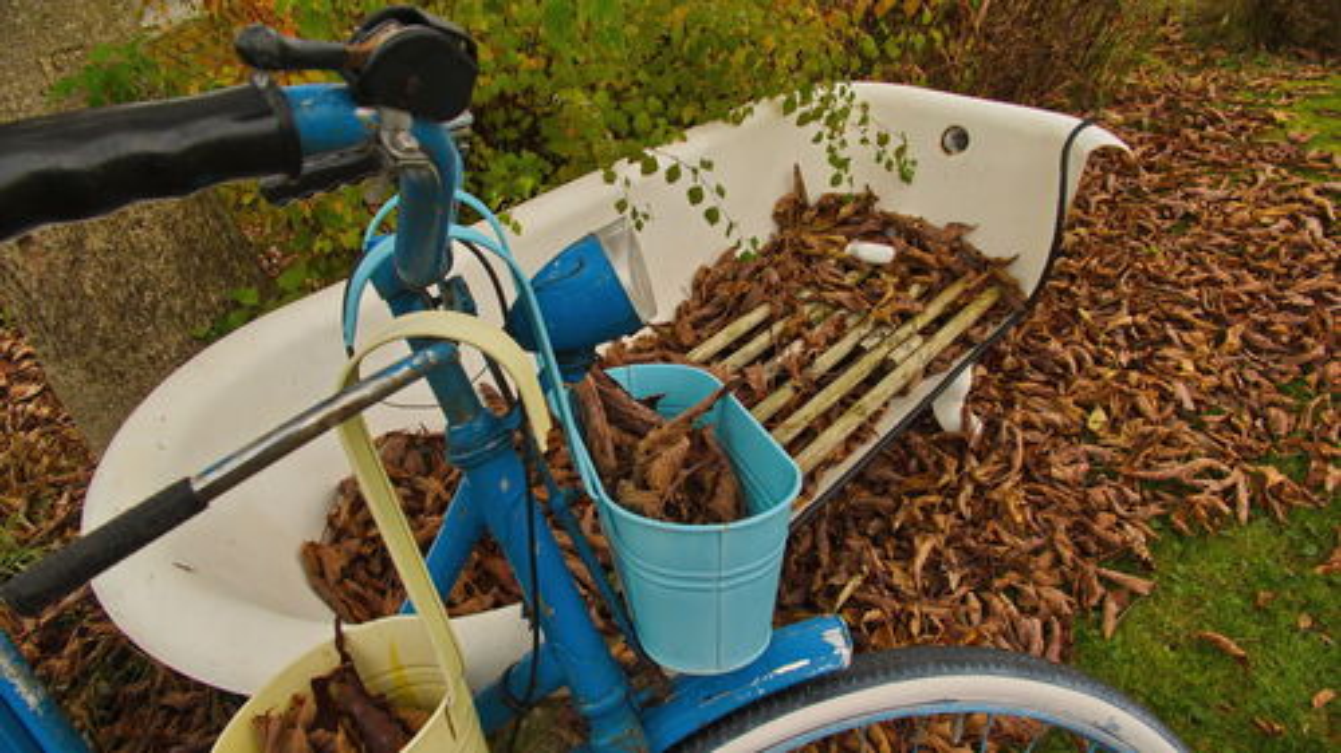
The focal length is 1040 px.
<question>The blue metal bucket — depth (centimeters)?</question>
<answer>66.9 centimeters</answer>
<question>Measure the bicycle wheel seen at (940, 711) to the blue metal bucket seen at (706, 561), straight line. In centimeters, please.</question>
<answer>23.6 centimeters</answer>
